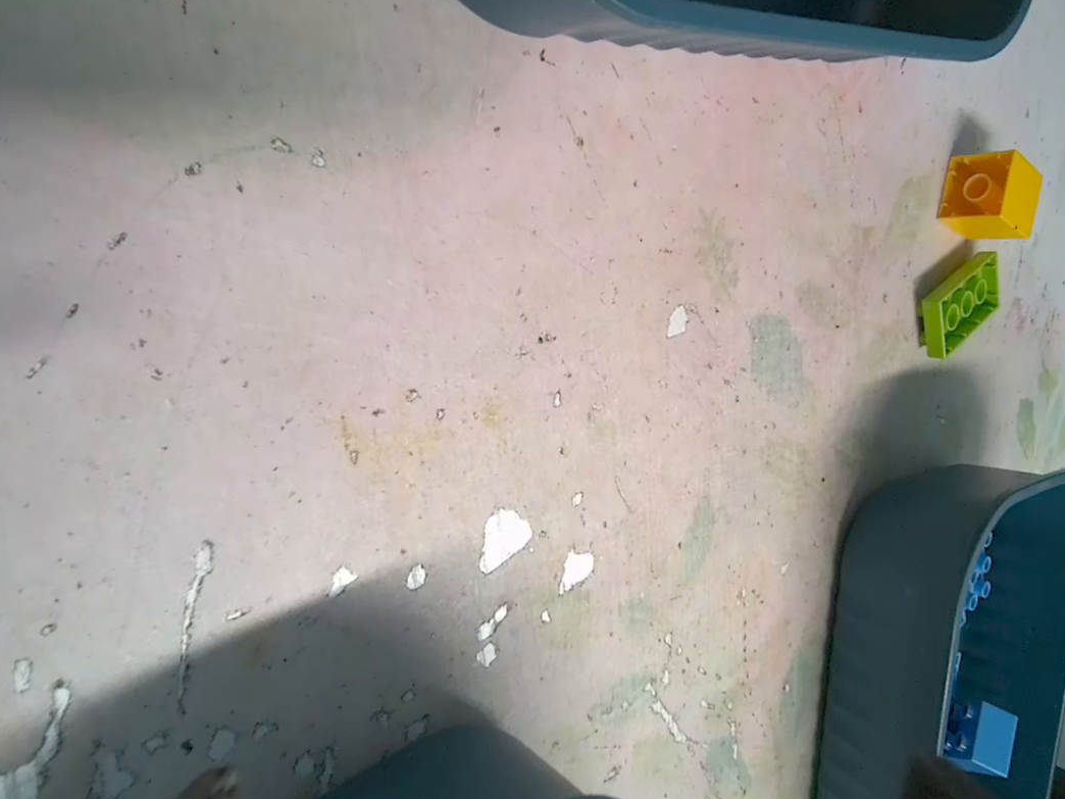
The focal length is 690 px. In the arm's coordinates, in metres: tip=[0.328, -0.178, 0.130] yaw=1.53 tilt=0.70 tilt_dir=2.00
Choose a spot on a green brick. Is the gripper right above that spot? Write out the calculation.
Green brick: at (960, 305)
Spot straight below the gripper: (299, 522)
Offset right in the image ≈ 0.349 m
Offset up in the image ≈ 0.044 m
Image right, in the arm's axes = (cos(yaw), sin(yaw)) = (cos(1.53), sin(1.53)) = (0.041, 0.999)
Image up, in the arm's axes = (-sin(yaw), cos(yaw)) = (-0.999, 0.041)
Move = offset right × image right + offset up × image up = 0.349 × (0.041, 0.999) + 0.044 × (-0.999, 0.041) = (-0.030, 0.350) m
New position = tip + move = (0.328, -0.178) + (-0.030, 0.350) = (0.298, 0.172) m
Distance to move = √((-0.030)² + 0.350²) = 0.351 m
Lined up (within 0.02 m)? 0.351 ≥ 0.02, so no
